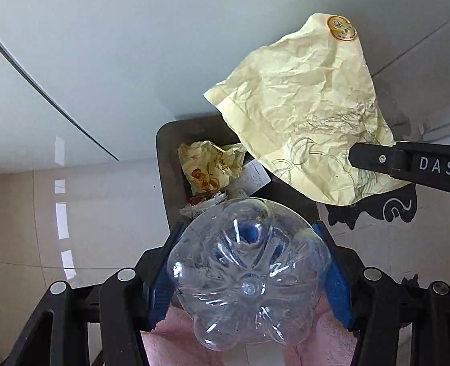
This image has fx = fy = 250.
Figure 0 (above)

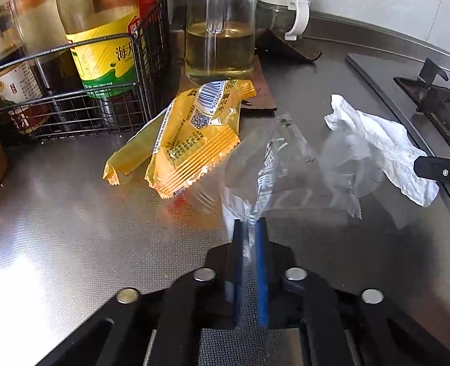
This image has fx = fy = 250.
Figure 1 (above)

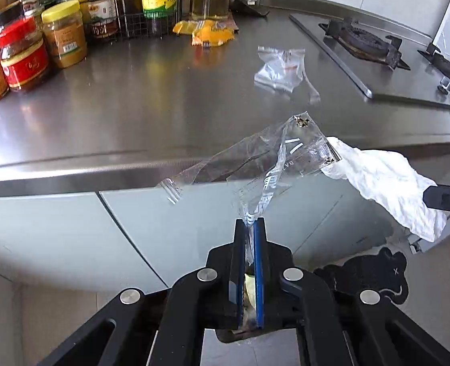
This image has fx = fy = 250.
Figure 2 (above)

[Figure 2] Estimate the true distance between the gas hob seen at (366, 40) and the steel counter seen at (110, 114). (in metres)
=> About 0.533 m
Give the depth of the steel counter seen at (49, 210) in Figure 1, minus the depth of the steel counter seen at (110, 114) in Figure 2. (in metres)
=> -0.095 m
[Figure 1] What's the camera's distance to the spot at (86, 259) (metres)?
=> About 0.144 m
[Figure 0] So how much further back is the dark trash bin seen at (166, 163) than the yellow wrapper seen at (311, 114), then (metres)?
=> About 0.163 m
